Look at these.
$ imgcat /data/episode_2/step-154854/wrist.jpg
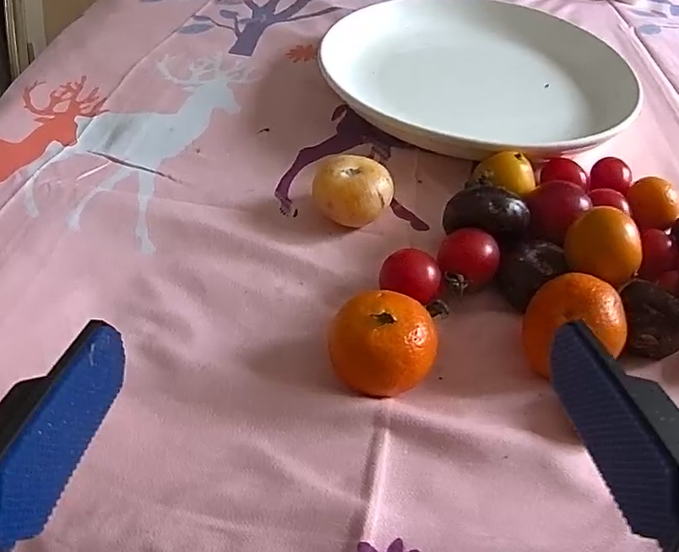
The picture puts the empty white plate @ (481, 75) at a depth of 39.6 cm.
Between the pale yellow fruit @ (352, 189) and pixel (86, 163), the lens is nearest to the pale yellow fruit @ (352, 189).
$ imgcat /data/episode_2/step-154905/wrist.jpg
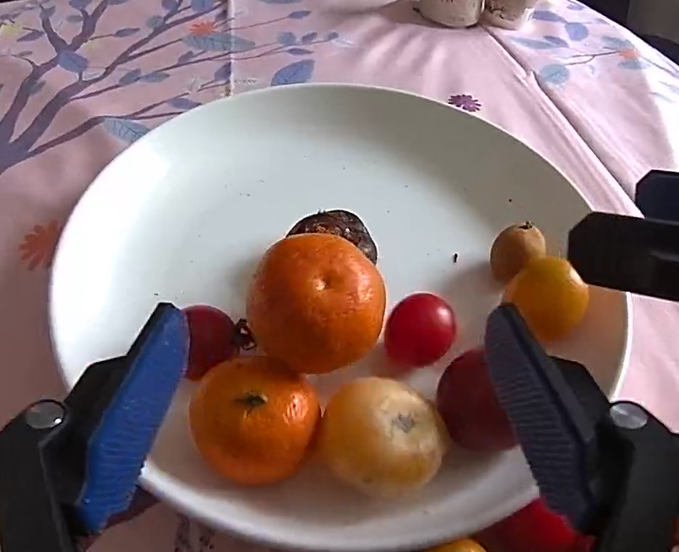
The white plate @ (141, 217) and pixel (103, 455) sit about 19.1 cm from each other.
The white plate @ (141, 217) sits 24.5 cm from the camera.
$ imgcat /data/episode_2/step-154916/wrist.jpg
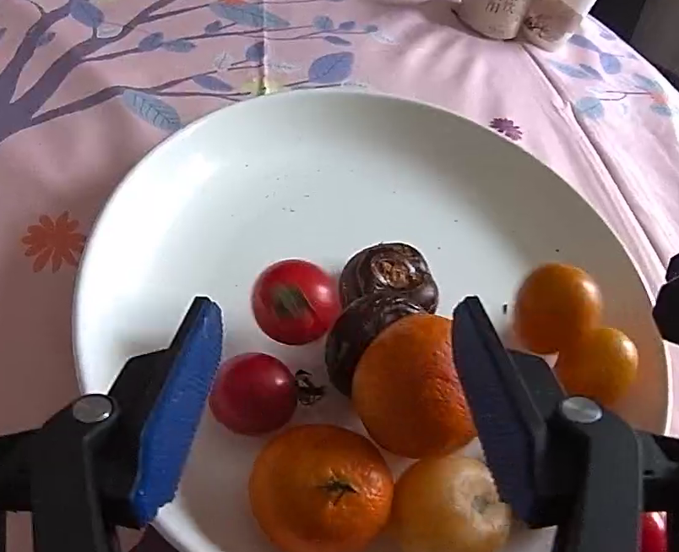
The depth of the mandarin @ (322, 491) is 14.1 cm.
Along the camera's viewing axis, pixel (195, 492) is 16.3 cm out.
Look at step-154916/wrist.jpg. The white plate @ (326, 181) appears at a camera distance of 26.5 cm.
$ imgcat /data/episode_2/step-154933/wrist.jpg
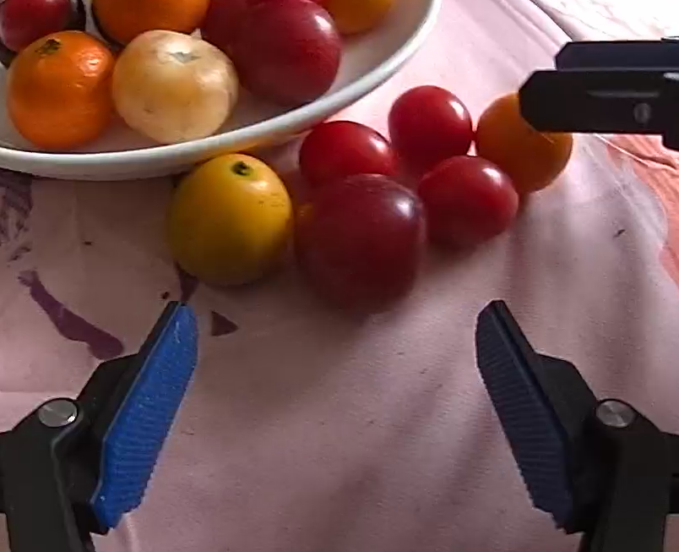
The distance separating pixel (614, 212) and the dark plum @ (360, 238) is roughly 11.1 cm.
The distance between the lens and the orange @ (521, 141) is 15.9 cm.
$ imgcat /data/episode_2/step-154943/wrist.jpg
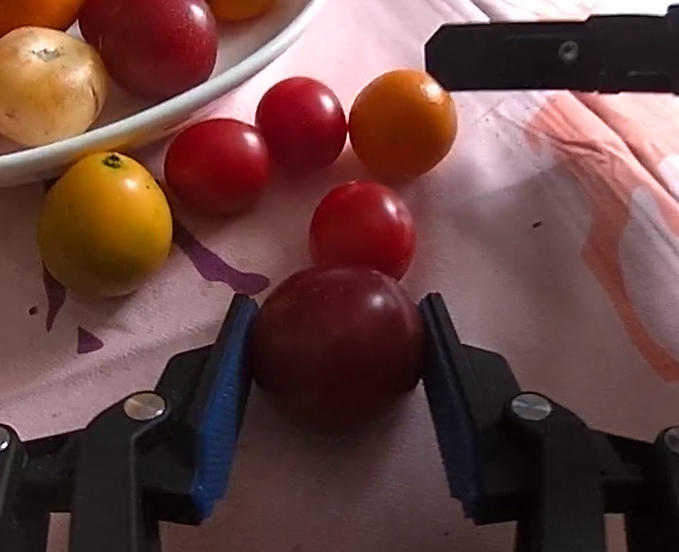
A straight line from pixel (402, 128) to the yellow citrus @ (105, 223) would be 8.8 cm long.
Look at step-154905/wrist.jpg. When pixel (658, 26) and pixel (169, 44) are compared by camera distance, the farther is pixel (658, 26).
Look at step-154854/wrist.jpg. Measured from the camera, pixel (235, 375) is 22.5 cm away.
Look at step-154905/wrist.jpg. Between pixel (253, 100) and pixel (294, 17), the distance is 22.3 cm.
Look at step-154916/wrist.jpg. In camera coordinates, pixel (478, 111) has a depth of 35.9 cm.
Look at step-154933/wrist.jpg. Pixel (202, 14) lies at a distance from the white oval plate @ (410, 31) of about 8.2 cm.
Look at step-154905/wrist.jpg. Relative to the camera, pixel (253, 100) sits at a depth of 29.1 cm.
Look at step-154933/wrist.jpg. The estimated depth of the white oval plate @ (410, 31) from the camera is 18.5 cm.
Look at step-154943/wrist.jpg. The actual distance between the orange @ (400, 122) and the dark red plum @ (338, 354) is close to 7.7 cm.
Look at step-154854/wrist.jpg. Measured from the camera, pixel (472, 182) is 27.5 cm away.
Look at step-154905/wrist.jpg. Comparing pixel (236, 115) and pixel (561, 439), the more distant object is pixel (236, 115).
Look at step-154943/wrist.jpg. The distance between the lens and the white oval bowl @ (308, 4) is 16.4 cm.
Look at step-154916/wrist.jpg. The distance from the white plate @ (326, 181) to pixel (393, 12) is 26.1 cm.
